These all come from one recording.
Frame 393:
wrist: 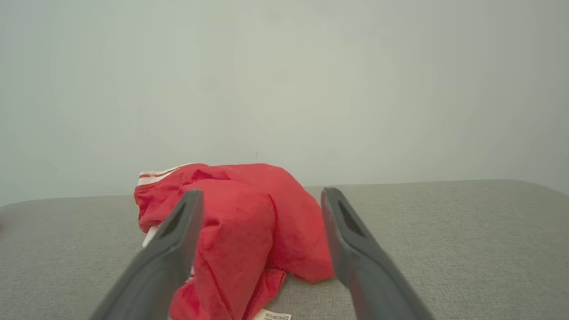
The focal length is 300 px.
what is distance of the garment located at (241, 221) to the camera 8.2 inches.
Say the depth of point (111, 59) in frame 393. 25.3 inches.
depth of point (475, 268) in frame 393 11.1 inches.
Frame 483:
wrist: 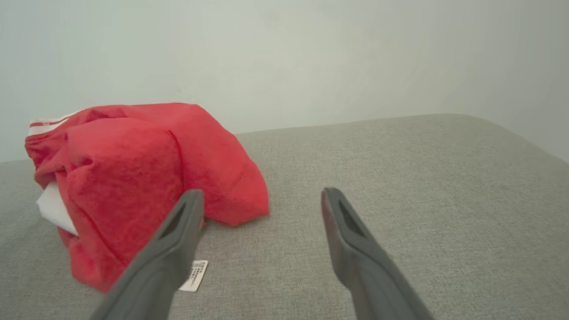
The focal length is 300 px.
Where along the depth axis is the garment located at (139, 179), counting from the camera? 6.9 inches.
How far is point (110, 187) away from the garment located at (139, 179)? 0.7 inches.
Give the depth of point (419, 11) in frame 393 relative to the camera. 22.1 inches.
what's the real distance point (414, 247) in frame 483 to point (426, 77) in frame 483 19.9 inches.
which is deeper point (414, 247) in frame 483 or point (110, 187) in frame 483 Point (414, 247) in frame 483.
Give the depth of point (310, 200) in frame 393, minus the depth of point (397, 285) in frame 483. 8.3 inches.
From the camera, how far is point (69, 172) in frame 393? 29.6 inches.
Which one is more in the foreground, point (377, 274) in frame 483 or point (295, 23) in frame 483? Point (377, 274) in frame 483.
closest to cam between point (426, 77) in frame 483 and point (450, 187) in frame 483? Point (450, 187) in frame 483.
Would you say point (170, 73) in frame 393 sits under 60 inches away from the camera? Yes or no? Yes.
